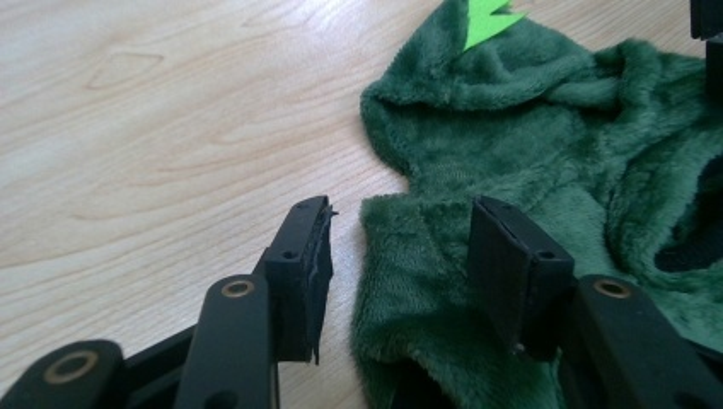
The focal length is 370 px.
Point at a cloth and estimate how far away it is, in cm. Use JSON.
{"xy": [541, 123], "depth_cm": 14.8}
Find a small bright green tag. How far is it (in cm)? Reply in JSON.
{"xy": [488, 24], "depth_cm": 14.6}
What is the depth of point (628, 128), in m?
0.13
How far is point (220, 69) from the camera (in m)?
0.16
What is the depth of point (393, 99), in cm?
14.1
